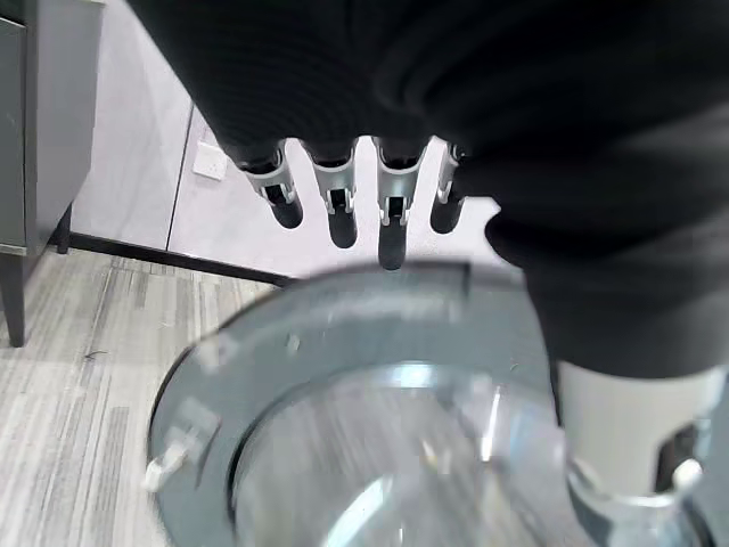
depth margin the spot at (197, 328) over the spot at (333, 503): 63 centimetres
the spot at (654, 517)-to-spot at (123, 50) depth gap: 71 centimetres
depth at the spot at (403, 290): 17 centimetres
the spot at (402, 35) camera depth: 5 centimetres
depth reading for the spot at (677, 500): 7 centimetres
